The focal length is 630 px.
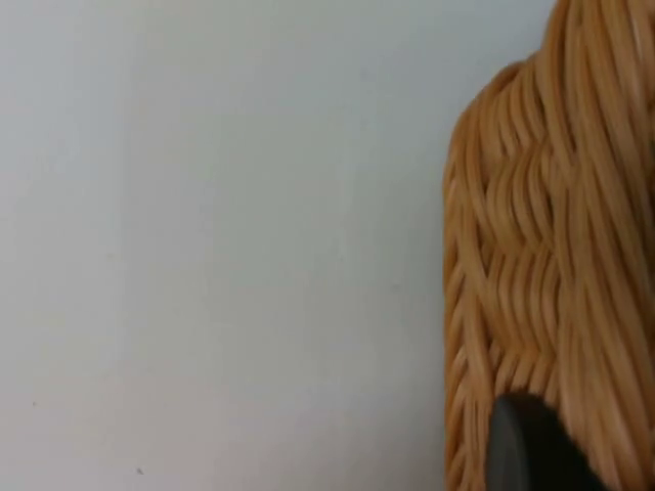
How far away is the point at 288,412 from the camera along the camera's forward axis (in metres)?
0.172

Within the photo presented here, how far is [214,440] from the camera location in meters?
0.162

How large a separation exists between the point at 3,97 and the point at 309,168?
77 millimetres

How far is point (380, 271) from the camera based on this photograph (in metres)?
0.188

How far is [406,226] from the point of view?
0.633 feet

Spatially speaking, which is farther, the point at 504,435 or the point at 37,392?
the point at 37,392

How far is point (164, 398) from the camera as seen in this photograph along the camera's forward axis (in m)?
0.157

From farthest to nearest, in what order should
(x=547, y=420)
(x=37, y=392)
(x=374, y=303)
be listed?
(x=374, y=303)
(x=37, y=392)
(x=547, y=420)

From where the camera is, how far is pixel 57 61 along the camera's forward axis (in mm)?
148

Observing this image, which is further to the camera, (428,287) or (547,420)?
(428,287)

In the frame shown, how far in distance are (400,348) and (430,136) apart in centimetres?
6.7

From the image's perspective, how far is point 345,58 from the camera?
0.186 metres

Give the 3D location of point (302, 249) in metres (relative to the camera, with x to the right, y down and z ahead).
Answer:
(-0.008, -0.002, 0.177)

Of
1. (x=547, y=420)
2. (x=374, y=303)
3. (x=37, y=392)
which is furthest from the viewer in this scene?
(x=374, y=303)

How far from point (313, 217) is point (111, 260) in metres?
0.056

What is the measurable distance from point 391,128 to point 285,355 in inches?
3.00

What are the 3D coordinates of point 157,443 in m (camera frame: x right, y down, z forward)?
(-0.043, 0.046, 0.155)

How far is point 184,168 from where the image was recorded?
162mm

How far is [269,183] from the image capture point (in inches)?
6.81

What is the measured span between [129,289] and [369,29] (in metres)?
0.104

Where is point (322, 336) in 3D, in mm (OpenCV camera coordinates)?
(-2, 23, 178)

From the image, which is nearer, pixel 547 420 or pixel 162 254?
pixel 547 420
